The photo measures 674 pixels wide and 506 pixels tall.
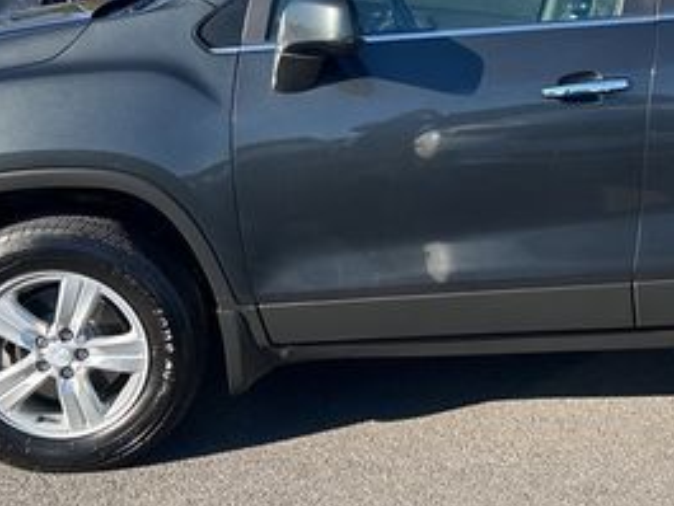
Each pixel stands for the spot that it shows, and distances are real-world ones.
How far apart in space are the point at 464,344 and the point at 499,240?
0.37m

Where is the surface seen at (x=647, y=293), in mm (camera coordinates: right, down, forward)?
(928, 125, 3516)

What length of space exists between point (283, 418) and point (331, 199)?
0.95 m

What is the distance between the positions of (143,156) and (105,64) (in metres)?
0.30

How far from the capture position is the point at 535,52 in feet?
11.1

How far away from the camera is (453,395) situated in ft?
13.7

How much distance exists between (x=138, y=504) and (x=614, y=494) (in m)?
1.36

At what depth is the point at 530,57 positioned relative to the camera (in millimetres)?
3385

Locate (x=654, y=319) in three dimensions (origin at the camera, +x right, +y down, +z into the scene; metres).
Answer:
(0.96, 0.20, 3.57)

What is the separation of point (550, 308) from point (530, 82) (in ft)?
2.26

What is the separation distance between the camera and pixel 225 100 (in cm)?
346

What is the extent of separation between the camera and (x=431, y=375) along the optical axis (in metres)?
4.37

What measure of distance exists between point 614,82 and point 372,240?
0.84 metres

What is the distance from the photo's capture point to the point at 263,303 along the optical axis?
3.60 meters

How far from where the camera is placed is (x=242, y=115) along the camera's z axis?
345cm

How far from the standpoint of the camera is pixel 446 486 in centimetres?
356

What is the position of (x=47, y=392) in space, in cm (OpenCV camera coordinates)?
(-85, 41, 376)

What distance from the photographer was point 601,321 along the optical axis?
141 inches
